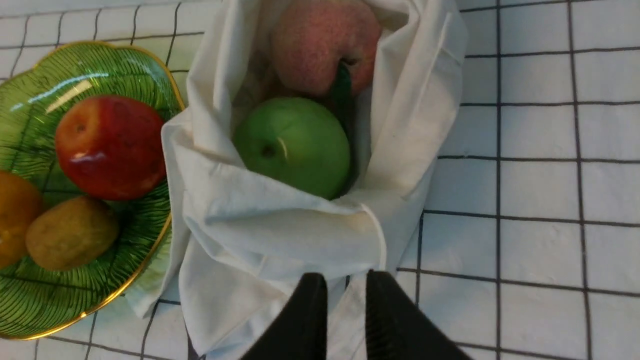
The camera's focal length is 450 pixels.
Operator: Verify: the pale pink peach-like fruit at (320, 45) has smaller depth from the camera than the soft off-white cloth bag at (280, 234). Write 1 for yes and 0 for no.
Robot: 0
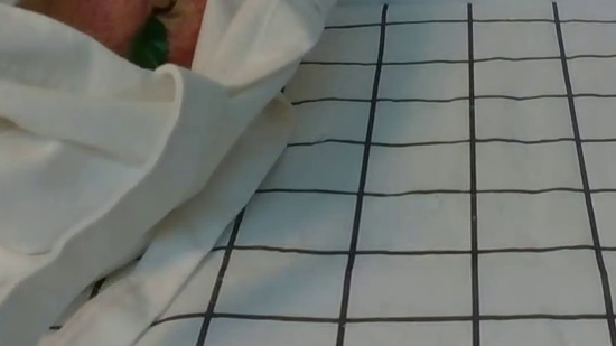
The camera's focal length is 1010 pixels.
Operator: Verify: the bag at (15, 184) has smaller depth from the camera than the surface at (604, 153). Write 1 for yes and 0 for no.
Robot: 1
